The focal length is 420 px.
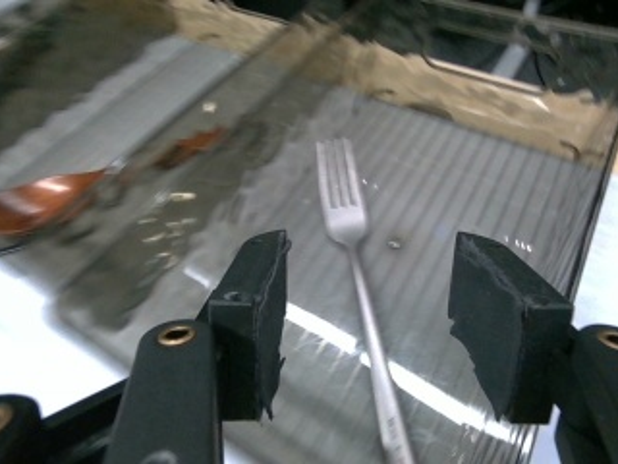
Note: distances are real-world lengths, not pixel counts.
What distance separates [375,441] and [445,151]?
18.5 cm

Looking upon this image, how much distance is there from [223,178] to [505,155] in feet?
0.60

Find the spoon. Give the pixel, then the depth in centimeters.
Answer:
(26,207), 25.9 centimeters

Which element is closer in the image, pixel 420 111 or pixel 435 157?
pixel 435 157

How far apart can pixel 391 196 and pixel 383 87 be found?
9.9 cm

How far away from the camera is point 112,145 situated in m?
0.31

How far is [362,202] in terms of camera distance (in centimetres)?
24.8

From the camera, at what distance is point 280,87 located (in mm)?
257

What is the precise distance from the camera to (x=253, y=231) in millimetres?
251

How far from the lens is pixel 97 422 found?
64 millimetres

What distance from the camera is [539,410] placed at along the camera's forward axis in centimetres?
7.3

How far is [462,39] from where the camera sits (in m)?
0.26

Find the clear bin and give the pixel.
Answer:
[499,145]

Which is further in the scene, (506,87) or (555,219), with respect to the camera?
(506,87)

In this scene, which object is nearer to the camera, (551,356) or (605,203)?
(551,356)

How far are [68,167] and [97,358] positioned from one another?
15.4 cm

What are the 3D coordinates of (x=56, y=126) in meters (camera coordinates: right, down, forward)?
(-0.188, -0.079, 0.321)

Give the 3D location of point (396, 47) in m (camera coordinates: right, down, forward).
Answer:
(0.062, -0.129, 0.290)

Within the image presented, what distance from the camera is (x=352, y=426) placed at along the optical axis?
7.23 inches
